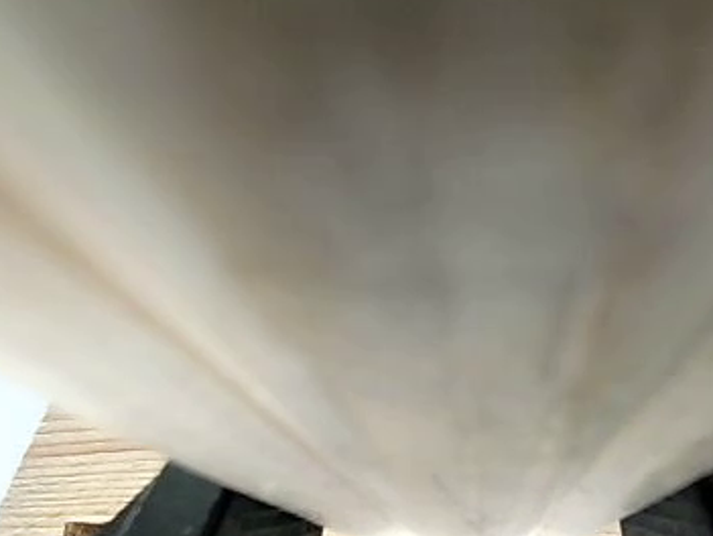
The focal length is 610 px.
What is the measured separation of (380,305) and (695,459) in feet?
0.131

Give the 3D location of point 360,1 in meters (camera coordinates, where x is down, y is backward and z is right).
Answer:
(-0.016, -0.038, 0.000)

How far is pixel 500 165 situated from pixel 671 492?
4.7 centimetres

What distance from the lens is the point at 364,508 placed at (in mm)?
73

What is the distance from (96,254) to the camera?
5.3cm

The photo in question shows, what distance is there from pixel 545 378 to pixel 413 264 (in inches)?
0.69

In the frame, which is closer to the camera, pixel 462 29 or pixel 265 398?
pixel 462 29

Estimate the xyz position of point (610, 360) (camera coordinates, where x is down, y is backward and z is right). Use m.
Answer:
(0.008, -0.051, 0.022)

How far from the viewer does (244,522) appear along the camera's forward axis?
6.6cm

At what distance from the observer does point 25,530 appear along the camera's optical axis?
17.0 cm

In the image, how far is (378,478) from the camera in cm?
6.7

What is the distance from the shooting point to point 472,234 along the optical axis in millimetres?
45

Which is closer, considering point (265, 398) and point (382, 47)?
point (382, 47)

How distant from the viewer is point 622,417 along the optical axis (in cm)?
5.6

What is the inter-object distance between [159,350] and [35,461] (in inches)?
5.77

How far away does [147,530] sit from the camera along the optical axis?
6.3cm

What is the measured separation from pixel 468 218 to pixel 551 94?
0.010m

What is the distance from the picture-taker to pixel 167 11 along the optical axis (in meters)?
0.041

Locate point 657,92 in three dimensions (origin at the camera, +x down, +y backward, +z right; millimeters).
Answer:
(-11, -38, 19)

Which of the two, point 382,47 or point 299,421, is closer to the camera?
point 382,47

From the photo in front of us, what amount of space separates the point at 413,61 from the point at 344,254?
0.050 ft
